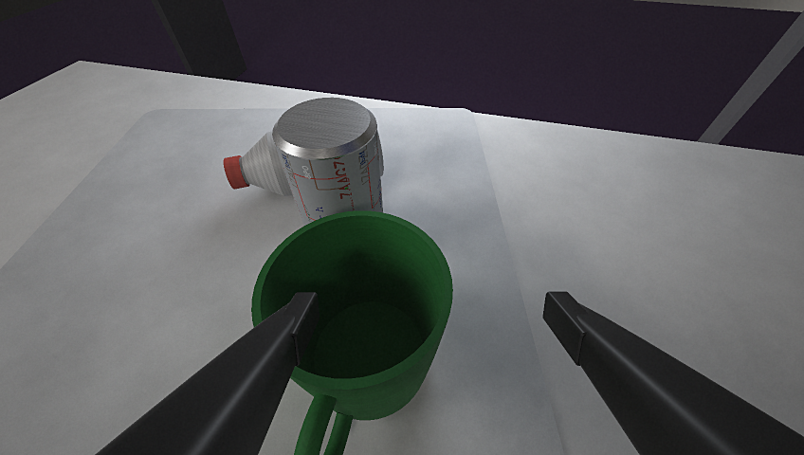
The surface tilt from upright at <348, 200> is 0 degrees.
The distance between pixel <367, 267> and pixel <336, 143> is 8.5 centimetres.
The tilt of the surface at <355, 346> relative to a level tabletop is 0 degrees.
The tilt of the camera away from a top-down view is 40 degrees.
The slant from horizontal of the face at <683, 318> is 0 degrees.
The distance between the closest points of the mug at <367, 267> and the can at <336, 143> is 2.5 centimetres.
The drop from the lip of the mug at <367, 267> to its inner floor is 9.4 centimetres.
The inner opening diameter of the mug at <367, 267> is 8.8 centimetres.
